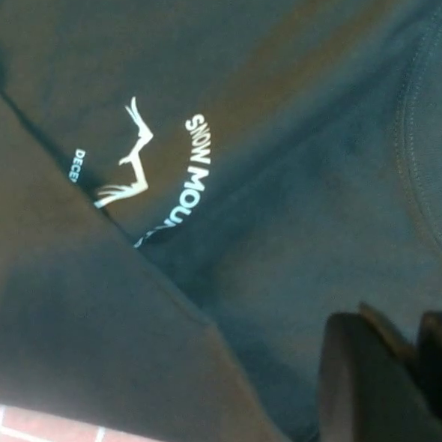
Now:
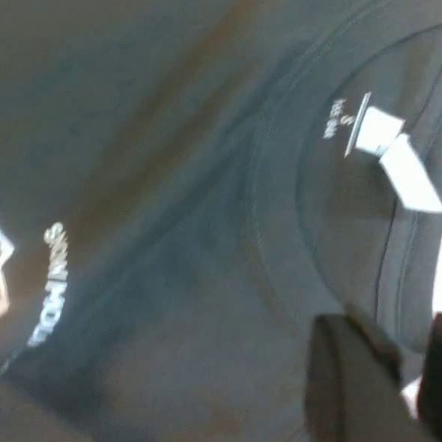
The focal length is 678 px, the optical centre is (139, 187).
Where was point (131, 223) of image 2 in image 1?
[277, 121]
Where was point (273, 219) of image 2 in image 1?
[428, 131]
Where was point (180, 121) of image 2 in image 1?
[341, 20]
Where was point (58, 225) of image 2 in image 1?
[200, 117]
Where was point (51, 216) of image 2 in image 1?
[193, 106]
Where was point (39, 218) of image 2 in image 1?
[180, 107]
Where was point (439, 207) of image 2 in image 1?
out of view
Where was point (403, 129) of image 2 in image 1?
out of view
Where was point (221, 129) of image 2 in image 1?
[385, 31]
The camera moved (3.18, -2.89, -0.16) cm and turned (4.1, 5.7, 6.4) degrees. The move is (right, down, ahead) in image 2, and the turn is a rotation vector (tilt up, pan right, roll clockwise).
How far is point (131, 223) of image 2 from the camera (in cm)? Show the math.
Match in image 1: (277, 121)
Lens distortion: small
Without the rotation = (277, 121) rotated by (-4.1, -5.7, -6.4) degrees = (202, 159)
Parallax in x = 202 - 131 = 71 px
Pixels from centre = 202 - 139 = 63 px
Depth = (focal length * move right - pixels from centre * move ahead) / parallax = (678 * 3.18 - 63 * (-0.16)) / 71 = (2156.04 - (-10.08)) / 71 = 2166.12 / 71 = 30.5 cm
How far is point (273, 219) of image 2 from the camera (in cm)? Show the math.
Match in image 1: (428, 131)
Lens distortion: small
Without the rotation = (428, 131) rotated by (-4.1, -5.7, -6.4) degrees = (345, 154)
Parallax in x = 345 - 273 = 72 px
Pixels from centre = 345 - 139 = 206 px
Depth = (focal length * move right - pixels from centre * move ahead) / parallax = (678 * 3.18 - 206 * (-0.16)) / 72 = (2156.04 - (-32.96)) / 72 = 2189 / 72 = 30.4 cm
